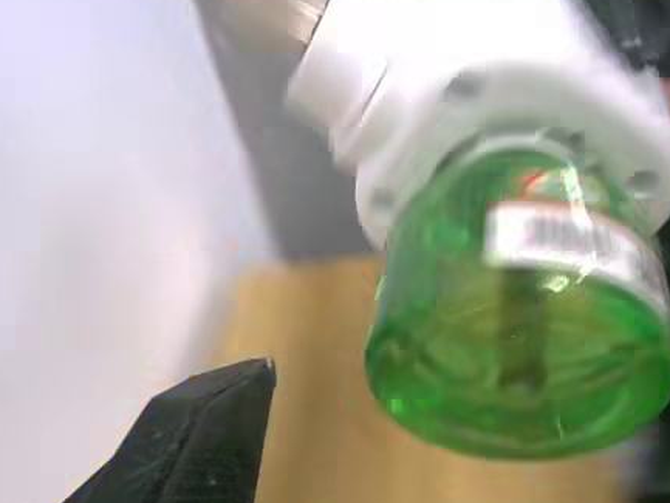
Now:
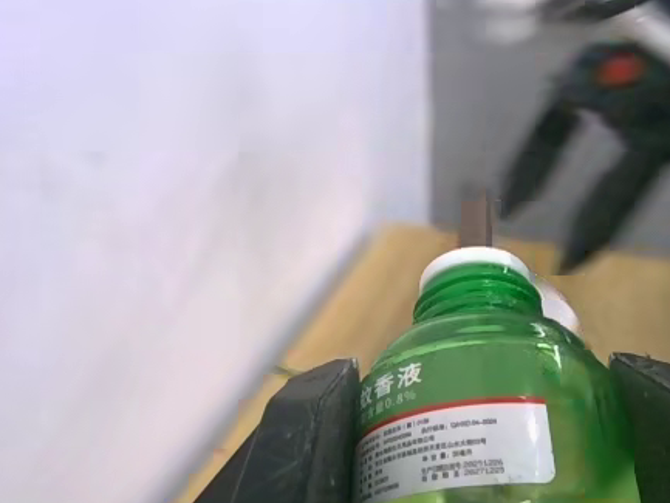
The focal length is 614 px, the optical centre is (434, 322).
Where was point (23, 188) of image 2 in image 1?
out of view
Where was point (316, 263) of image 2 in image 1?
[177, 334]
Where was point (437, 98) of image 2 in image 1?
[249, 138]
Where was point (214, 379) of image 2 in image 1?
hidden
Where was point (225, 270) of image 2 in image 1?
[92, 374]
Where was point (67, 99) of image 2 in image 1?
out of view
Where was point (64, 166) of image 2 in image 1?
out of view
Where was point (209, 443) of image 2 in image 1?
out of view
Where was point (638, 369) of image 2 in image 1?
on the gripper
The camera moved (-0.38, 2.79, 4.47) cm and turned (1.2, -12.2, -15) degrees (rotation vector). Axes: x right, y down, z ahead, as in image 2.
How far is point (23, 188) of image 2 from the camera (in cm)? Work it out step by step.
Match in image 1: out of view, so can't triangulate
Estimated depth: about 23.9 cm
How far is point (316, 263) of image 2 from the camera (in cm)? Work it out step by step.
Match in image 1: (177, 334)
Lens distortion: small
Corrected for the turn = (177, 334) rotated by (-1.2, 12.2, 15) degrees = (322, 299)
Disparity in y = 299 - 263 = 36 px
Pixels from centre = 299 - 322 = -23 px
Depth = (focal length * move down - pixels from centre * move ahead) / disparity = (614 * 2.79 - (-23) * 4.47) / 36 = (1713.06 - (-102.81)) / 36 = 1815.87 / 36 = 50.4 cm
